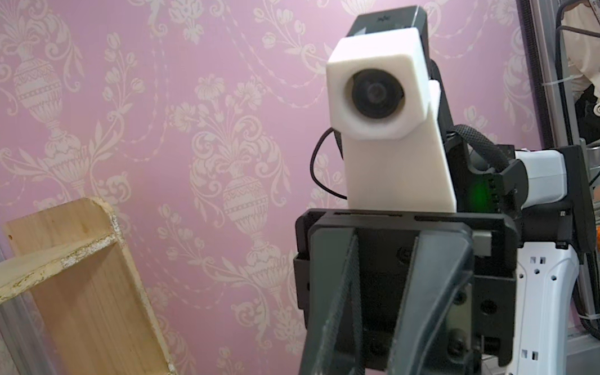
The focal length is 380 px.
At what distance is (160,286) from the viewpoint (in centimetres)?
71.6

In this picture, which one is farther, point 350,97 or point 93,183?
point 93,183

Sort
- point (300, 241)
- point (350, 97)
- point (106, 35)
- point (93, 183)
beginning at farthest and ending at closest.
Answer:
point (93, 183), point (106, 35), point (300, 241), point (350, 97)

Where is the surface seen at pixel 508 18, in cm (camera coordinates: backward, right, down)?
(-60.0, 33.8, -25.5)

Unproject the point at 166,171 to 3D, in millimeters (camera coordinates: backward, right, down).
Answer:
(-680, -232, -26)

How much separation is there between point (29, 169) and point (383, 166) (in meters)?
0.73

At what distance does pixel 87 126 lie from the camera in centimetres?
67.7

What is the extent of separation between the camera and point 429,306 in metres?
0.12

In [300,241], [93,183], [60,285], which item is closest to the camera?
[300,241]

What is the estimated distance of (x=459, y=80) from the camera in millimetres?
620

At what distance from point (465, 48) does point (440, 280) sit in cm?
58.3

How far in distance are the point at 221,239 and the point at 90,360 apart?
0.27 meters

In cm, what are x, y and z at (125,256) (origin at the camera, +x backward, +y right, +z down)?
(-54.4, -24.3, 9.1)

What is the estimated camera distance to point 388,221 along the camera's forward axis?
0.17 m

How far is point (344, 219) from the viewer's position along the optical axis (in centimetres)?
17.5

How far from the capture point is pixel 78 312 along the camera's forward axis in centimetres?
59.1

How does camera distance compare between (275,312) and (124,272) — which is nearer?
(124,272)

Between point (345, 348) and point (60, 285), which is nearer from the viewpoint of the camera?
point (345, 348)

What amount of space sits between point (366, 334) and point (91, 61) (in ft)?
2.20

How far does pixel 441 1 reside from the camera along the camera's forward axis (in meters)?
0.60

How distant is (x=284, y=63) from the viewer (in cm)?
63.6

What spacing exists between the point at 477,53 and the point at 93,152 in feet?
2.21

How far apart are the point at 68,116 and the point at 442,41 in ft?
2.11
